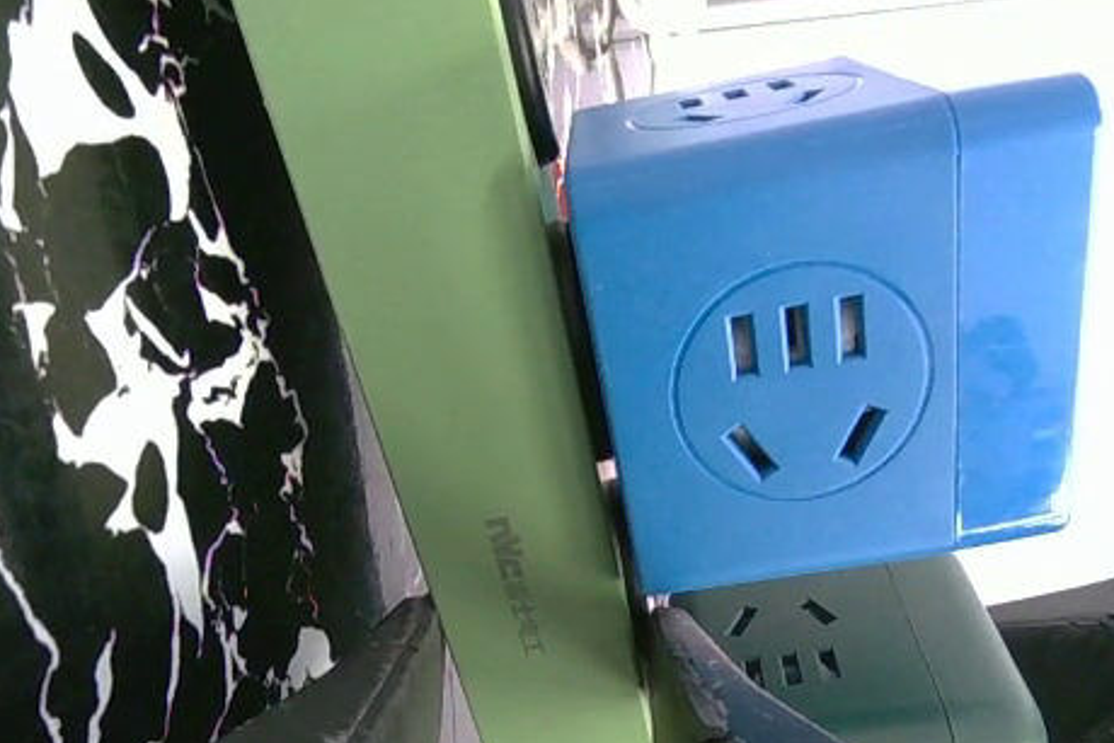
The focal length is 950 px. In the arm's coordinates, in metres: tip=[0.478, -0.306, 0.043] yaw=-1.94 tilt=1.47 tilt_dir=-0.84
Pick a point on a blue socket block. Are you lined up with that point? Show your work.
Blue socket block: pixel (829, 250)
Spot straight below the gripper: (548, 634)
Offset right in the picture ≈ -0.045 m, after correcting for the viewing angle (in raw pixels, the point is right of the landing spot)
Offset up in the picture ≈ 0.039 m
Picture right, in the arm's axes = (cos(yaw), sin(yaw)) = (cos(-1.94), sin(-1.94)) = (-0.361, -0.933)
Picture up, in the arm's axes = (-sin(yaw), cos(yaw)) = (0.933, -0.361)
Move = offset right × picture right + offset up × picture up = -0.045 × (-0.361, -0.933) + 0.039 × (0.933, -0.361) = (0.053, 0.028) m
New position = tip + move = (0.478, -0.306) + (0.053, 0.028) = (0.531, -0.278) m
Length of the move = √(0.053² + 0.028²) = 0.060 m
Lined up (within 0.02 m)? 0.060 ≥ 0.02, so no
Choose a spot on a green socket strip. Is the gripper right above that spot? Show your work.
Green socket strip: pixel (371, 25)
Spot straight below the gripper: (548, 634)
Offset right in the picture ≈ -0.066 m
Offset up in the picture ≈ 0.059 m
Picture right, in the arm's axes = (cos(yaw), sin(yaw)) = (cos(-1.94), sin(-1.94)) = (-0.361, -0.933)
Picture up, in the arm's axes = (-sin(yaw), cos(yaw)) = (0.933, -0.361)
Move = offset right × picture right + offset up × picture up = -0.066 × (-0.361, -0.933) + 0.059 × (0.933, -0.361) = (0.079, 0.040) m
New position = tip + move = (0.478, -0.306) + (0.079, 0.040) = (0.557, -0.266) m
Length of the move = √(0.079² + 0.040²) = 0.089 m
Lined up (within 0.02 m)? 0.089 ≥ 0.02, so no
